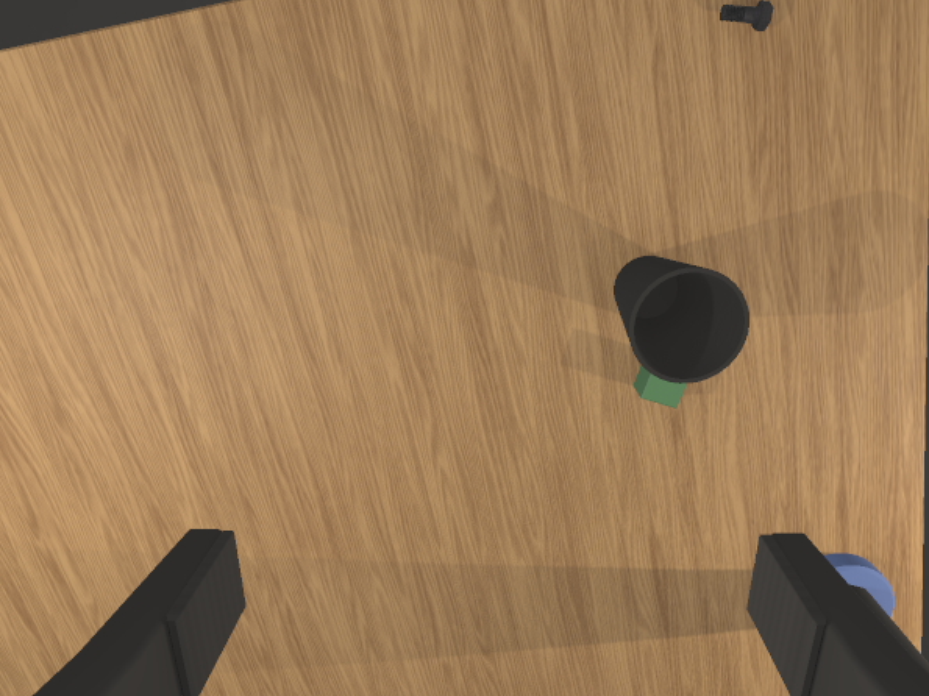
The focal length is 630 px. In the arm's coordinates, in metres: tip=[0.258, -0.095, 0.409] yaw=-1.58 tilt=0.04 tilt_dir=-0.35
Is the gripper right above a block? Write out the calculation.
Block: pixel (658, 389)
Where the gripper would land: (491, 225)
Gap right in the picture ≈ 0.123 m
Gap up in the picture ≈ -0.117 m
Picture right, in the arm's axes = (cos(yaw), sin(yaw)) = (cos(-1.58), sin(-1.58)) = (-0.009, -1.000)
Picture up, in the arm's axes = (-sin(yaw), cos(yaw)) = (1.000, -0.009)
Move = gap right · picture right + gap up · picture up = 0.123 · (-0.009, -1.000) + (-0.117) · (1.000, -0.009) = (-0.118, -0.122) m
Goal = tip + move = (0.258, -0.095) + (-0.118, -0.122) = (0.140, -0.217) m
Length of the move = √((-0.118)² + (-0.122)²) = 0.170 m
Lined up (within 0.02 m)? 0.170 ≥ 0.02, so no
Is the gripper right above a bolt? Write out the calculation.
Bolt: pixel (748, 14)
Where the gripper would land: (491, 225)
Gap right in the picture ≈ 0.166 m
Gap up in the picture ≈ 0.136 m
Picture right, in the arm's axes = (cos(yaw), sin(yaw)) = (cos(-1.58), sin(-1.58)) = (-0.009, -1.000)
Picture up, in the arm's axes = (-sin(yaw), cos(yaw)) = (1.000, -0.009)
Move = gap right · picture right + gap up · picture up = 0.166 · (-0.009, -1.000) + 0.136 · (1.000, -0.009) = (0.135, -0.167) m
Goal = tip + move = (0.258, -0.095) + (0.135, -0.167) = (0.393, -0.262) m
Length of the move = √(0.135² + (-0.167)²) = 0.215 m
Lined up (within 0.02 m)? 0.215 ≥ 0.02, so no
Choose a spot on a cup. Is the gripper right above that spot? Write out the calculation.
Cup: pixel (681, 317)
Where the gripper would land: (491, 225)
Gap right in the picture ≈ 0.136 m
Gap up in the picture ≈ -0.063 m
Picture right, in the arm's axes = (cos(yaw), sin(yaw)) = (cos(-1.58), sin(-1.58)) = (-0.009, -1.000)
Picture up, in the arm's axes = (-sin(yaw), cos(yaw)) = (1.000, -0.009)
Move = gap right · picture right + gap up · picture up = 0.136 · (-0.009, -1.000) + (-0.063) · (1.000, -0.009) = (-0.064, -0.135) m
Goal = tip + move = (0.258, -0.095) + (-0.064, -0.135) = (0.194, -0.230) m
Length of the move = √((-0.064)² + (-0.135)²) = 0.149 m
Lined up (within 0.02 m)? 0.149 ≥ 0.02, so no
